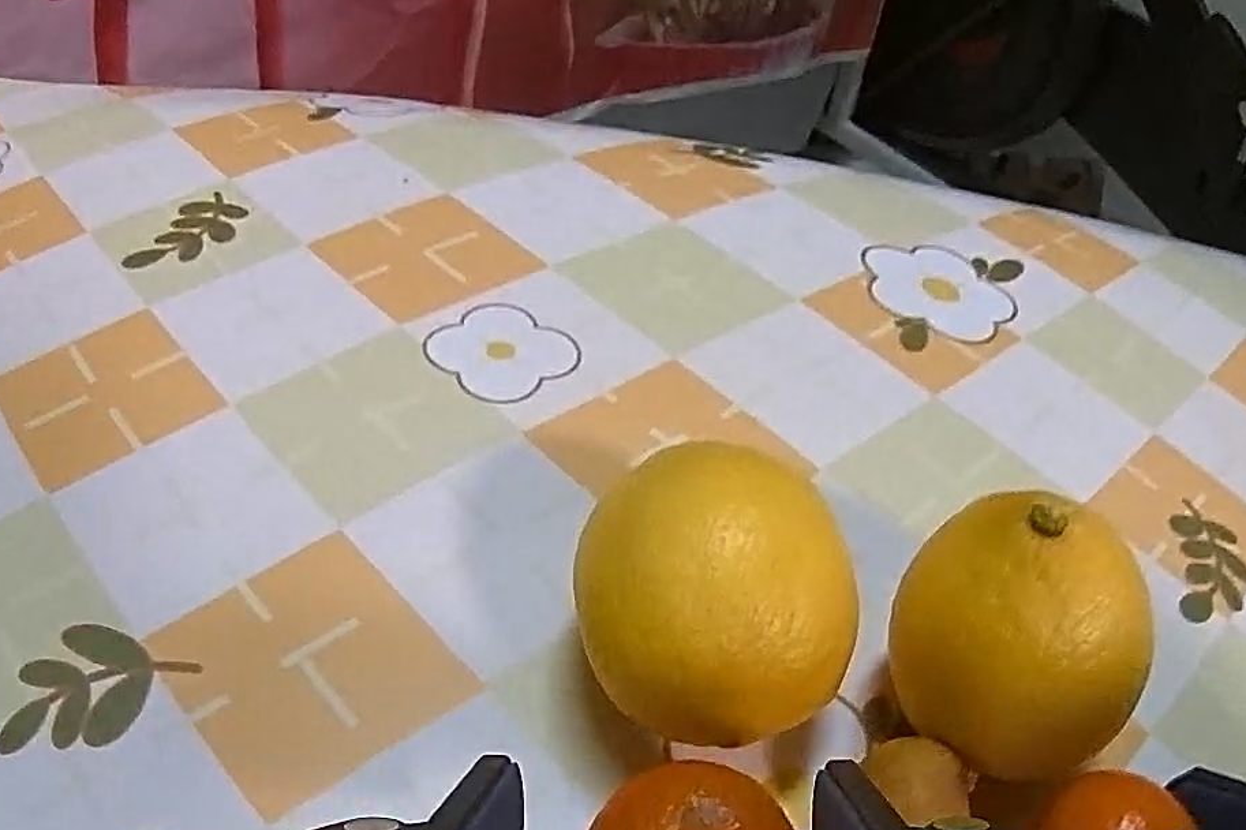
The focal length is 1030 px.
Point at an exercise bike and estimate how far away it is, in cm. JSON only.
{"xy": [1005, 40], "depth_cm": 111.5}
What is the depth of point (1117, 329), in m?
0.34
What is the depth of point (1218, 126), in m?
0.93
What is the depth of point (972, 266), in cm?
35.1
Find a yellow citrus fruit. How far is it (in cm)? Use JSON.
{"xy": [717, 582], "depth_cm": 18.0}
